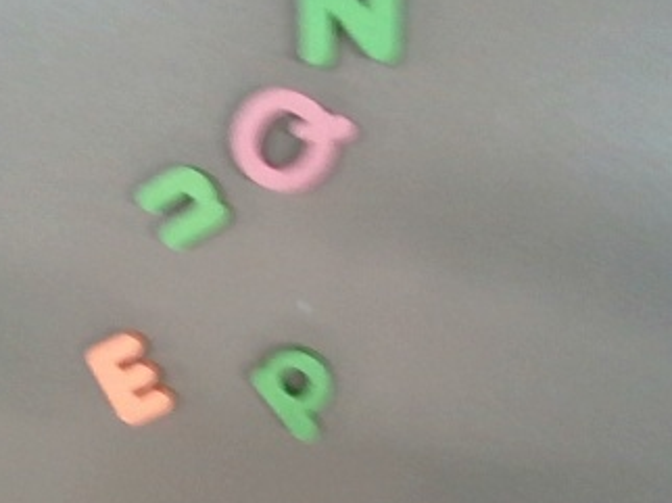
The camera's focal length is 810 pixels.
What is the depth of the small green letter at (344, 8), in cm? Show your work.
Real span ≈ 3.2 cm
Opposite edges: (297, 8), (401, 8)
Span in pixels = 401 − 297 = 104 px
Distance = focal length × real span ÷ span in pixels = 810 × 3.2 ÷ 104 = 24.9 cm
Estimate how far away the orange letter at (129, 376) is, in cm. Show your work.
Real span ≈ 3.4 cm
Opposite edges: (110, 338), (151, 421)
Span in pixels = √((151 − 110)² + (421 − 338)²) = 93 px
Distance = focal length × real span ÷ span in pixels = 810 × 3.4 ÷ 93 = 29.6 cm
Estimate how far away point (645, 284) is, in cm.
27.9
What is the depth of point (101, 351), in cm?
29.5
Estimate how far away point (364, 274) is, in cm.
28.5
